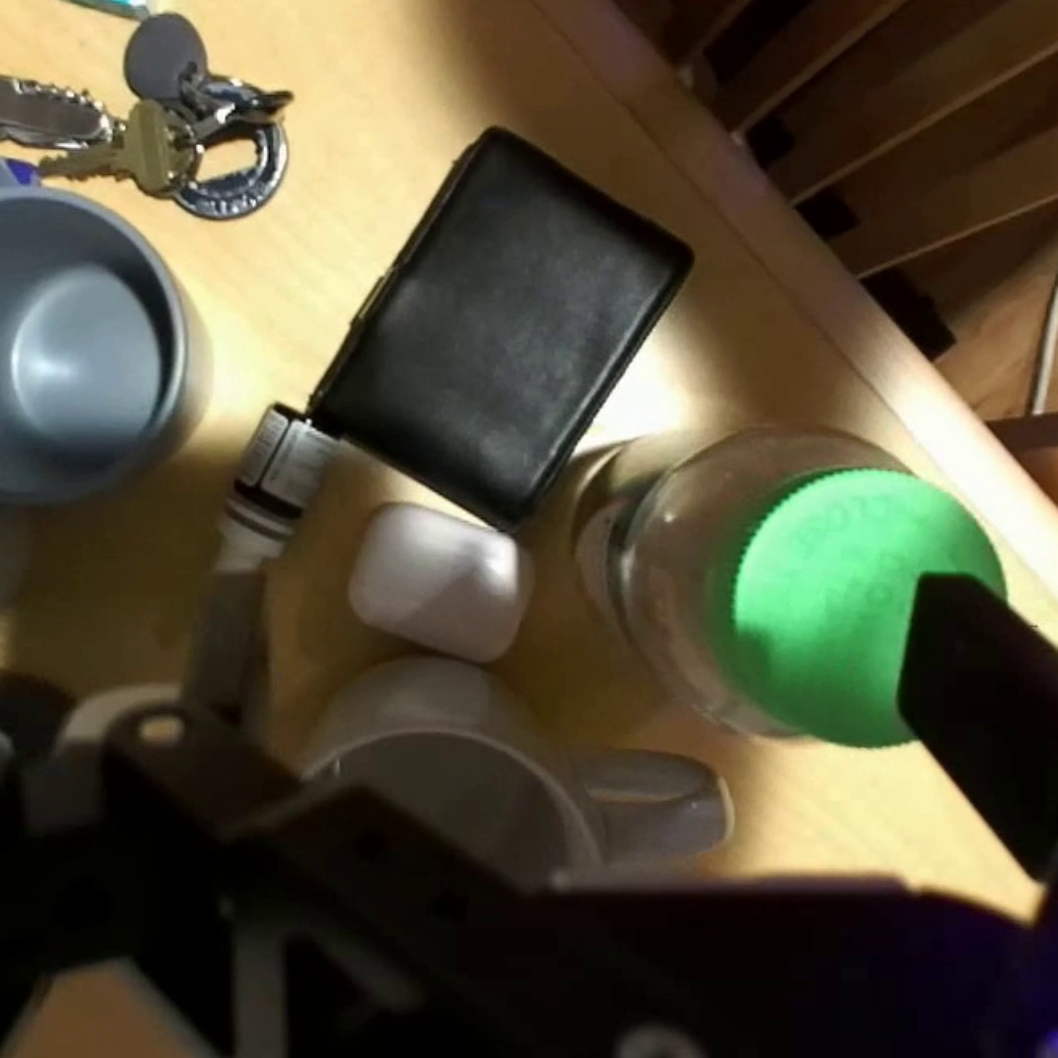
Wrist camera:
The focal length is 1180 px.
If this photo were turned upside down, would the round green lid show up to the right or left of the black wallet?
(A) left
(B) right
A

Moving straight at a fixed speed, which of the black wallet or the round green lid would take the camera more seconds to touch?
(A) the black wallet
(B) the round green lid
A

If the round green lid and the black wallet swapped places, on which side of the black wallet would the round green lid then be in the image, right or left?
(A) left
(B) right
A

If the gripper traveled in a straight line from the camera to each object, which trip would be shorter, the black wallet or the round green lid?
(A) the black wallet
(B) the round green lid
B

